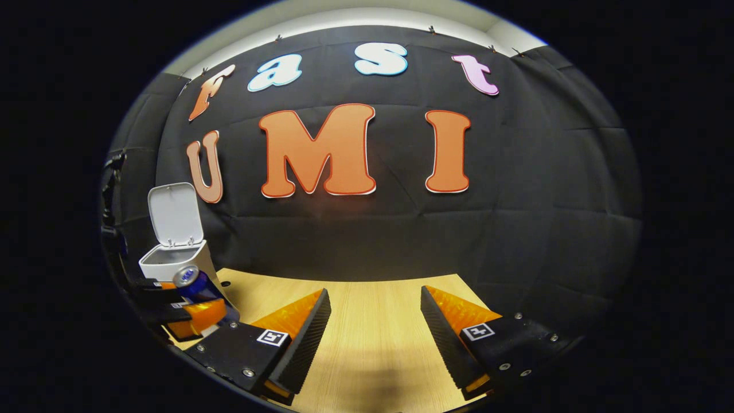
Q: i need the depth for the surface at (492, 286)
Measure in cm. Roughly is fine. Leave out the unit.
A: 58
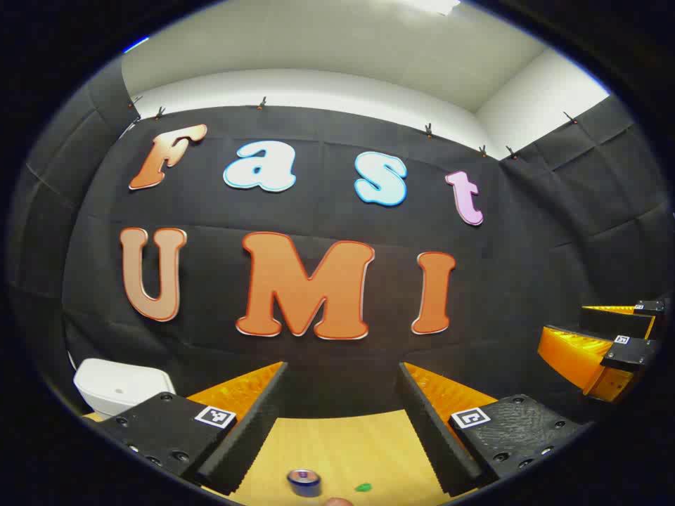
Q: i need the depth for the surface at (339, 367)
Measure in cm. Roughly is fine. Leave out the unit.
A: 56
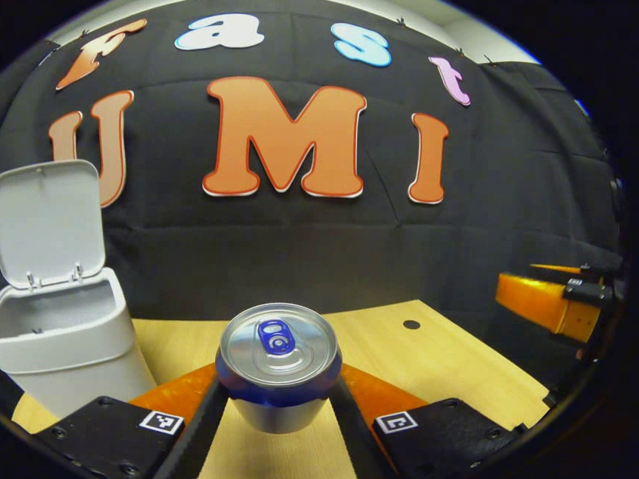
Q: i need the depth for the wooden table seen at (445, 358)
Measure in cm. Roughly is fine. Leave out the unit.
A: 48
